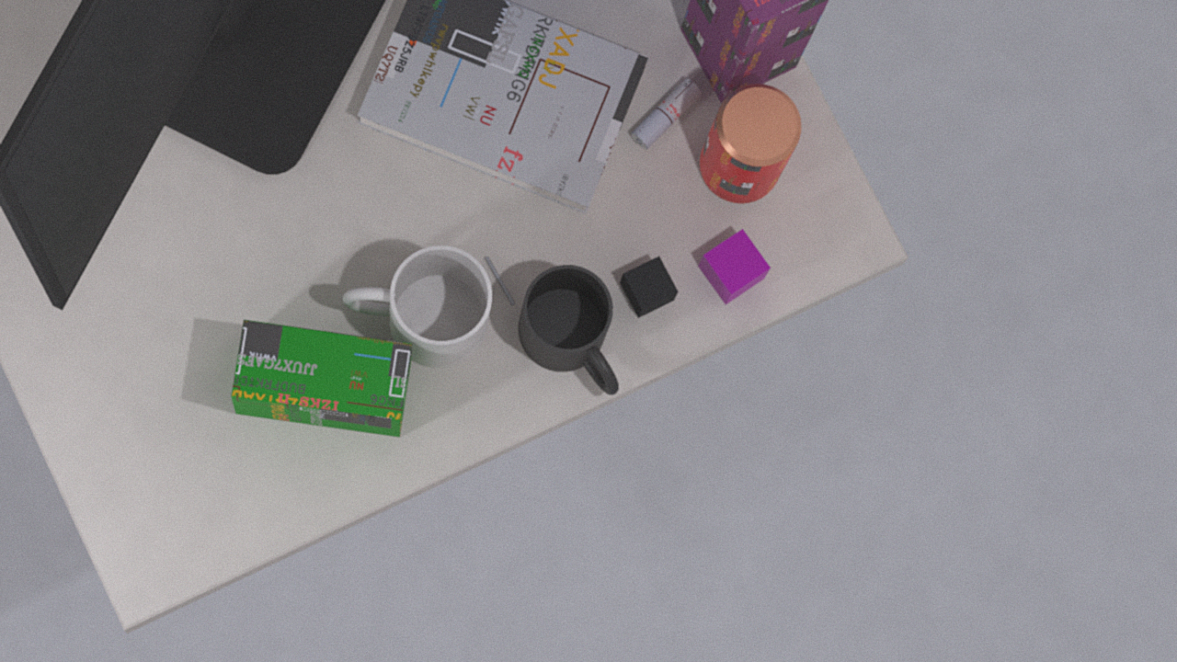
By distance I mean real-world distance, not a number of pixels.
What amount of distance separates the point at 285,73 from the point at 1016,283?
1.087 metres

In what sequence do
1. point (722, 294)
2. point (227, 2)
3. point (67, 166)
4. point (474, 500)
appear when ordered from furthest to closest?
point (474, 500), point (722, 294), point (227, 2), point (67, 166)

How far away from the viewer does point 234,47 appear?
223.8 centimetres

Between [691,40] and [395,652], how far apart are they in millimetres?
910

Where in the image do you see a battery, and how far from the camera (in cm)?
[666, 114], 224.5 cm

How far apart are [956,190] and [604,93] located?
911mm

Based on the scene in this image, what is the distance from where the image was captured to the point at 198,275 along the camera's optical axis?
2.207 meters

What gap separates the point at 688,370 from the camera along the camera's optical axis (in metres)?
2.998

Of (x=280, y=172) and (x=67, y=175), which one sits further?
(x=280, y=172)

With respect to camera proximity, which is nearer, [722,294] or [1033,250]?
[722,294]

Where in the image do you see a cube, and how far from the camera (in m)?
[648, 287], 2.199 m

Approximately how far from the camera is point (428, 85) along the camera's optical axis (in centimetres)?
223.1

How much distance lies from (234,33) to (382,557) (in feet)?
2.803

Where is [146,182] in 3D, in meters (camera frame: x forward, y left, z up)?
(2.220, 0.352, 0.118)

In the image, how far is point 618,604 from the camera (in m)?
2.940

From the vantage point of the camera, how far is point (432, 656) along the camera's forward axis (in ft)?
9.560

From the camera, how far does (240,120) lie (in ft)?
7.303

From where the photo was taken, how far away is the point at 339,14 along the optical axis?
2250 mm

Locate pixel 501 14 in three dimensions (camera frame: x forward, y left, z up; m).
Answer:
(2.247, 0.070, 0.255)
